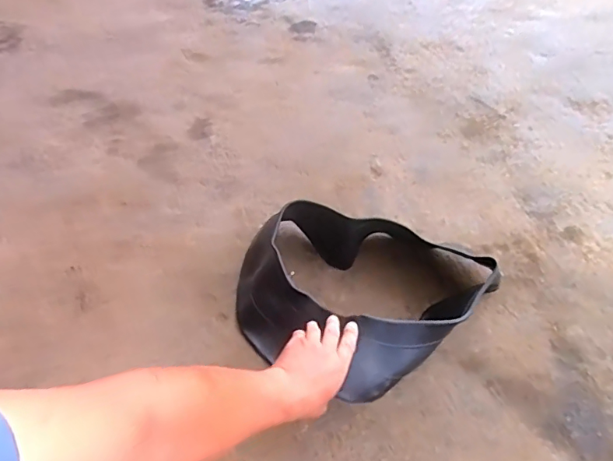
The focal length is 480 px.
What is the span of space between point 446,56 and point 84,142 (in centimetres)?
104.1

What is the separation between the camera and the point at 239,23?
59.49 inches

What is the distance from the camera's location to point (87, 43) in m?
1.326

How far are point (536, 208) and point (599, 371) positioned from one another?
1.201ft

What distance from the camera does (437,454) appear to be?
2.269ft

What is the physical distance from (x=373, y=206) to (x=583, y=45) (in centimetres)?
102.7

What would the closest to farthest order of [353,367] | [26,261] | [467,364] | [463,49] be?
[353,367] → [467,364] → [26,261] → [463,49]

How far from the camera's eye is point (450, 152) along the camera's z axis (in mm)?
1137

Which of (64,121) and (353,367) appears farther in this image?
(64,121)

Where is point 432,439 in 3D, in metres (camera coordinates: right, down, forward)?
(0.187, 0.308, 0.704)

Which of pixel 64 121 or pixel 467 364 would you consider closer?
pixel 467 364

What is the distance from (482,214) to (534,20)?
1007 millimetres

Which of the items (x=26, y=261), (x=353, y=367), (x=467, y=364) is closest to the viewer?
(x=353, y=367)

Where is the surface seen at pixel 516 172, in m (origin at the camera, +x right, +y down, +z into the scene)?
(0.485, -0.134, 1.099)

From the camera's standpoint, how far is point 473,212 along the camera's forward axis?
1.002 metres

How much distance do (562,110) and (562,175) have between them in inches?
10.64

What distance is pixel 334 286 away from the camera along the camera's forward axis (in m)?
0.870

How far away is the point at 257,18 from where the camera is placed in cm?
153.3

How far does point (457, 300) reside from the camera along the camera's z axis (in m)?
0.837

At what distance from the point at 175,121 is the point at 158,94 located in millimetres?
157

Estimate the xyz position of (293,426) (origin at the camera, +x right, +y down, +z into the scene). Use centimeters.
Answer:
(-1.9, 29.2, 71.0)

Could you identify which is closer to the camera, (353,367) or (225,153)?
(353,367)

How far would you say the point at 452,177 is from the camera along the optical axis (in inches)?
42.48
